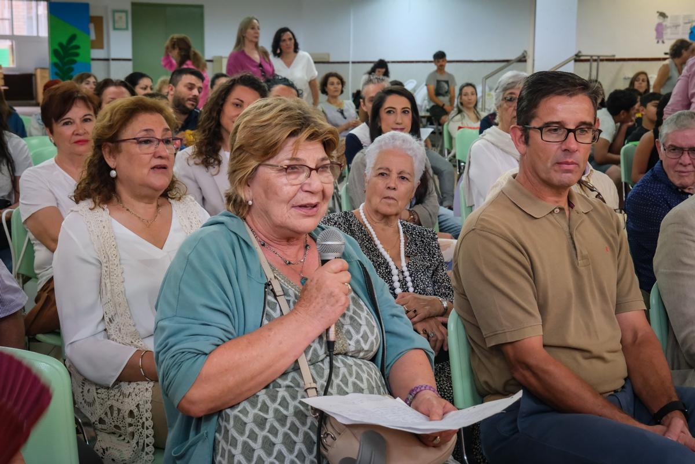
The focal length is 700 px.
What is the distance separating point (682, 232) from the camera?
2.24m

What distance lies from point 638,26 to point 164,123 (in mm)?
11325

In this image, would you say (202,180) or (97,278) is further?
(202,180)

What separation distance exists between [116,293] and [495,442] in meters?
1.27

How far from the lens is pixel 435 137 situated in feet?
38.1

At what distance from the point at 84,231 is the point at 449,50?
12.2 m

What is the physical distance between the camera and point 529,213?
2061mm

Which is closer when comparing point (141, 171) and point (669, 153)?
point (141, 171)

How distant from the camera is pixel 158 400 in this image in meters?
2.09

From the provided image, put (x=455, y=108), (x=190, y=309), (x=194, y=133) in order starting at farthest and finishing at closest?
(x=455, y=108)
(x=194, y=133)
(x=190, y=309)

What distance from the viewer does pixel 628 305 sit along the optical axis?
2.14m

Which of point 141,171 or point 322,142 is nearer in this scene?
point 322,142

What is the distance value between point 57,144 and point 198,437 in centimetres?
220

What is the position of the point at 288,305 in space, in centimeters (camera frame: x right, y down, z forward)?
(-14, 17, 165)

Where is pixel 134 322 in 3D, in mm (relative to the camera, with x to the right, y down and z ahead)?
(-698, 297, 2293)

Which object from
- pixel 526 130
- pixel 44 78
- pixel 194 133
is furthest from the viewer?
pixel 44 78

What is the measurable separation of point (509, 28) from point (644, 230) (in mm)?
10797

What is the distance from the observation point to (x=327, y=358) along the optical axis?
164 centimetres

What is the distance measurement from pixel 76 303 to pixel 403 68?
12.5 meters

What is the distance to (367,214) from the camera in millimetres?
2873

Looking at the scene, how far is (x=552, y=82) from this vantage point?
7.11 ft

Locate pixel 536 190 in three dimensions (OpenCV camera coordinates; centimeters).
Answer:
(59, -13, 216)

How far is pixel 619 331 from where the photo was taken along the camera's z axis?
2.08 meters
